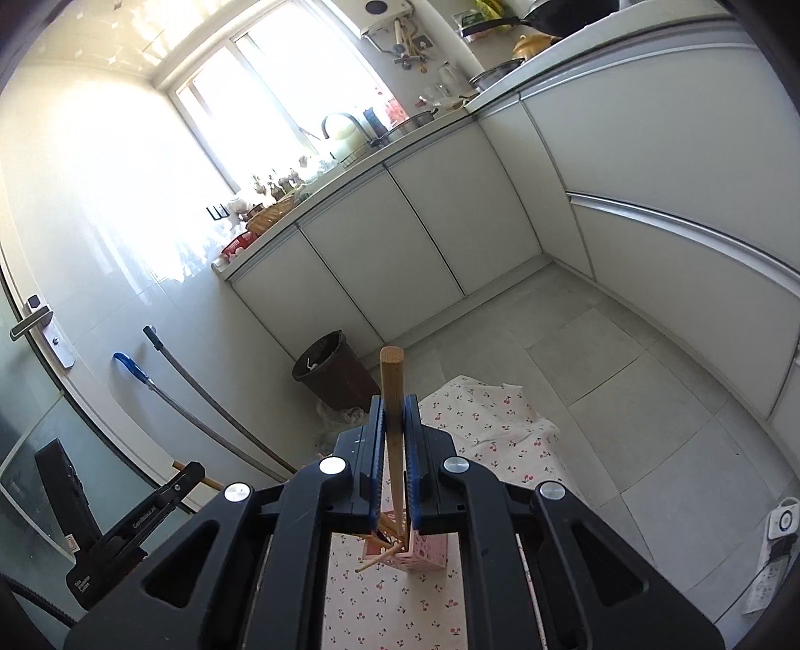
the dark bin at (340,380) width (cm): 21.6
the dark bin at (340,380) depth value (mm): 1103
